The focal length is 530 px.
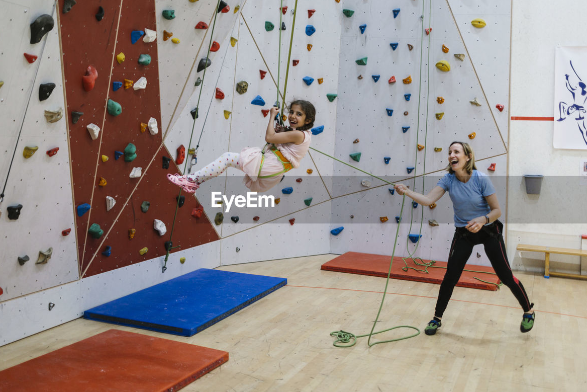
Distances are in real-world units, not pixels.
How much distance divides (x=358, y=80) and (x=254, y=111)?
4.40ft

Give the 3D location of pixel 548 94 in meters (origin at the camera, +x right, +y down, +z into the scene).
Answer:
(2.48, -0.98, 5.19)

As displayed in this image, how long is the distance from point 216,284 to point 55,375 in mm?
1837

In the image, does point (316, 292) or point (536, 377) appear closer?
point (536, 377)

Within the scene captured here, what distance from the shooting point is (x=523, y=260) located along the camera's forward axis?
5.35 meters

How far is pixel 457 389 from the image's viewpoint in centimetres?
262

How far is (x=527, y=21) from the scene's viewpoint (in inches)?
205

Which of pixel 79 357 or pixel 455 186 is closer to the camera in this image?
pixel 79 357

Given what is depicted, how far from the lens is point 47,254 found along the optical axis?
10.6ft

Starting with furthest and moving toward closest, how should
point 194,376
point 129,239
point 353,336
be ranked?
1. point 129,239
2. point 353,336
3. point 194,376

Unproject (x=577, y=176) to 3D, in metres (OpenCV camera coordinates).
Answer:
(2.75, -0.19, 5.16)

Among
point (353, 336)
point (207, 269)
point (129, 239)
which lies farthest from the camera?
point (207, 269)

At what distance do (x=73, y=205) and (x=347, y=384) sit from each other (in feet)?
6.68

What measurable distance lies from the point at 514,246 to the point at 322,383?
3.45 m

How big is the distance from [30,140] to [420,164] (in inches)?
150

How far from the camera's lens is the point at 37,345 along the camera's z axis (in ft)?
9.97

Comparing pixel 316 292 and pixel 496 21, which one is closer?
pixel 316 292

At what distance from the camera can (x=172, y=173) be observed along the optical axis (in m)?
4.26

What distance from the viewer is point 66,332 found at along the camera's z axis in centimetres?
328

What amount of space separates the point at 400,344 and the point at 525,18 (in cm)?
367

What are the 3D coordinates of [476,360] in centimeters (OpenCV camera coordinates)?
(104, 93, 302)

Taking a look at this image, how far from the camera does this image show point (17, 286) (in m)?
3.09

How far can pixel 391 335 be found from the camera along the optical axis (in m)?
3.41
